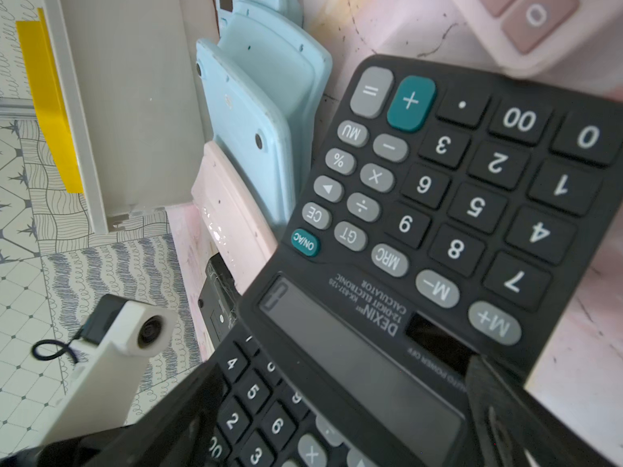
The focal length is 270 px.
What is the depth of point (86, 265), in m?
0.658
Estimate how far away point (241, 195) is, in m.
0.191
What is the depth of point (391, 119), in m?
0.126
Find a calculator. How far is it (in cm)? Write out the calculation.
Location: (472, 174)
Endpoints: (340, 434), (516, 80)
Size in the image = sqrt((516 - 340)^2 + (434 - 80)^2) = 395 px
Physical size ≈ 14.6 cm
Distance from the camera = focal length * physical size / size in the image = 270 * 14.6 / 395 = 10.0 cm
